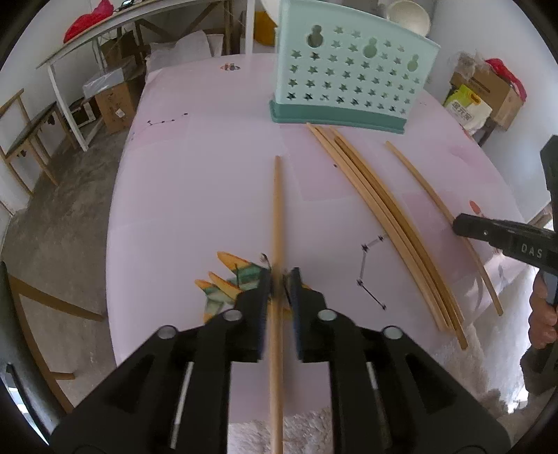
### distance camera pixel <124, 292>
Estimated at 4.6 inches.

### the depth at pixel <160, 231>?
Approximately 5.7 inches.

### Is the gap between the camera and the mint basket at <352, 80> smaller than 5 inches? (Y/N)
N

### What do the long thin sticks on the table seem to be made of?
The sticks seem to be made of wood.

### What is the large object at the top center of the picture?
It is a green plastic basket with rows of holes in its side.

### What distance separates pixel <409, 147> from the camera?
9.1 inches from the camera.

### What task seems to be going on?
Picking up thin sticks from a table

